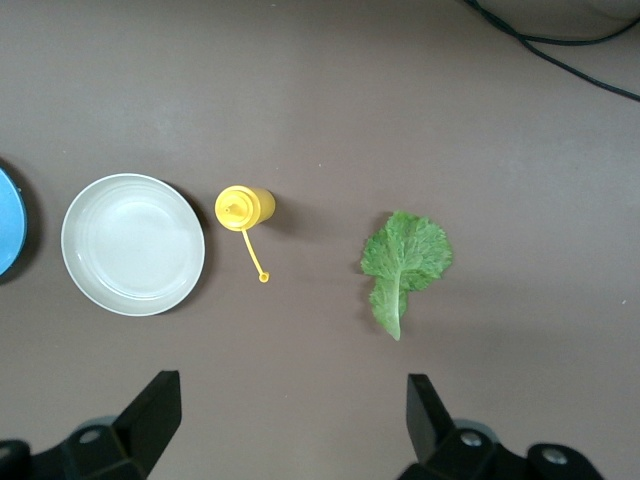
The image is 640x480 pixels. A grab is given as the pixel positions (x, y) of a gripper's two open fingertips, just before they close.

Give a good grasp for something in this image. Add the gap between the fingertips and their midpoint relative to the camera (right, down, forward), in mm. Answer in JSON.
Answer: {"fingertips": [[207, 218], [276, 208]], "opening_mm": 77, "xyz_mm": [-88, -31, 425]}

